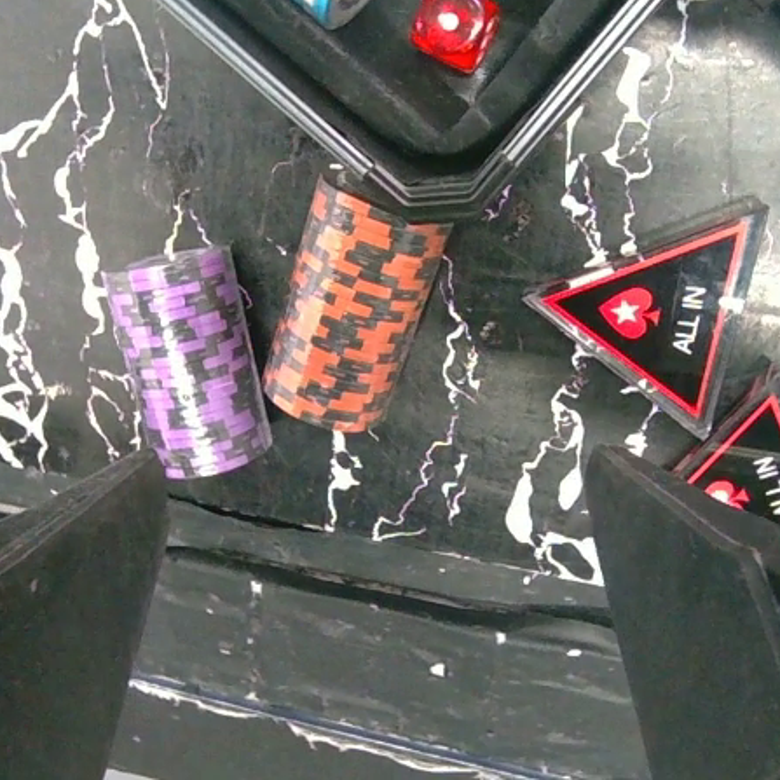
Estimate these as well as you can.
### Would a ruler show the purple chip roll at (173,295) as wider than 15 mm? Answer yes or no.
yes

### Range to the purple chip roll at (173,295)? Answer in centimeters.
roughly 22.0 cm

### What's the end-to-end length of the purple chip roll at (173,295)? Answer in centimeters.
roughly 6.8 cm

